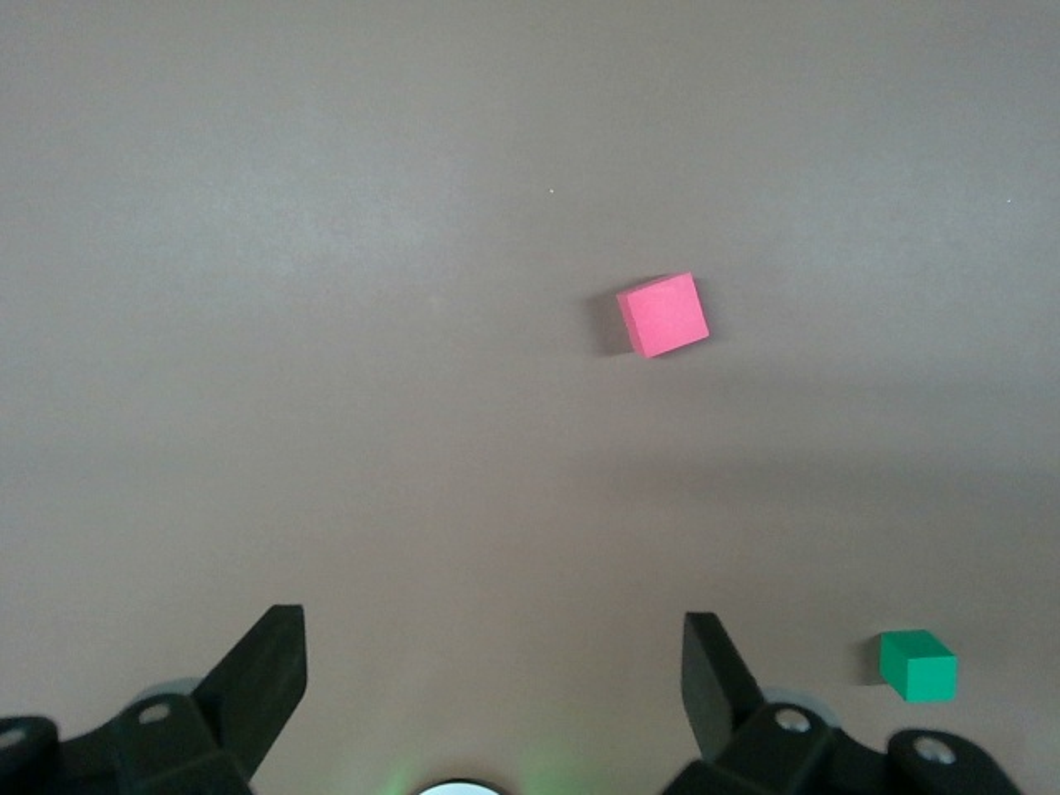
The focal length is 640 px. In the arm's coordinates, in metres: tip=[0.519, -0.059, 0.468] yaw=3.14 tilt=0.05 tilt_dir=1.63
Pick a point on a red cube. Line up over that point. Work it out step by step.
Red cube: at (663, 317)
Spot straight below the gripper: (523, 401)
Offset right in the picture ≈ 0.125 m
Offset up in the picture ≈ 0.080 m
Picture right, in the arm's axes = (cos(yaw), sin(yaw)) = (cos(3.14), sin(3.14)) = (-1.000, 0.002)
Picture up, in the arm's axes = (-sin(yaw), cos(yaw)) = (-0.002, -1.000)
Move = offset right × picture right + offset up × picture up = 0.125 × (-1.000, 0.002) + 0.080 × (-0.002, -1.000) = (-0.125, -0.080) m
Target = tip + move = (0.519, -0.059) + (-0.125, -0.080) = (0.394, -0.139) m
Length of the move = √((-0.125)² + (-0.080)²) = 0.148 m
Lined up before the move (within 0.02 m)? 0.148 ≥ 0.02, so no
